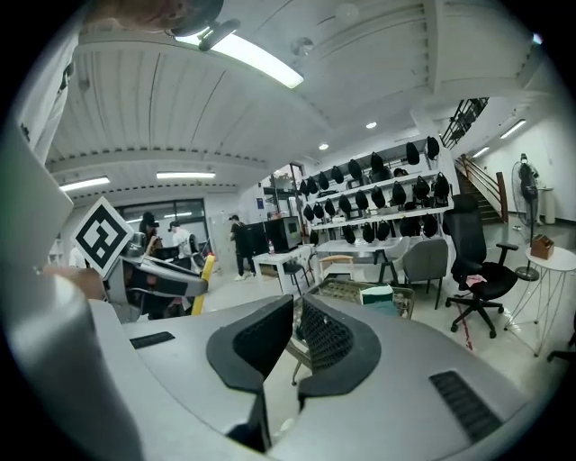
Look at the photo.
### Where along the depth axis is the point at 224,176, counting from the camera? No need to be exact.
About 369 cm.

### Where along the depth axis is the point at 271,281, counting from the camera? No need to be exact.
About 282 cm.

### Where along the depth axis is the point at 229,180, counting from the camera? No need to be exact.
About 412 cm.

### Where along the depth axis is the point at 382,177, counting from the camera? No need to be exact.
About 149 cm.

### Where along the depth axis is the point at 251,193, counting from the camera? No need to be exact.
About 535 cm.

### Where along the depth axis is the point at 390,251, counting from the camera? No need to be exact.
About 143 cm.

